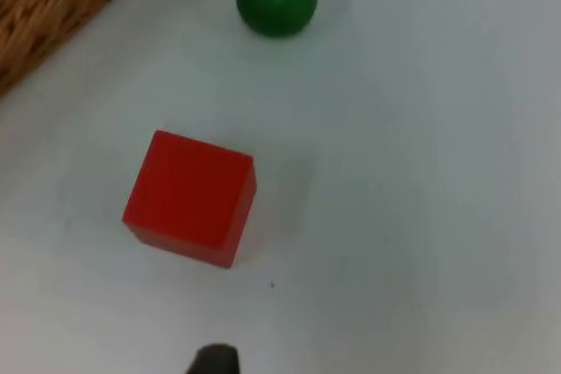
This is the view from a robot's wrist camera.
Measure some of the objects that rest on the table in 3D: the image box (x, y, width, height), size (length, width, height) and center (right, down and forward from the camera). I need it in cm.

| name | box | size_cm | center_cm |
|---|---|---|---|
| red cube | [123, 130, 134, 137] | [5.2, 5.1, 4.9] | [-4.2, 1.0, 36.0] |

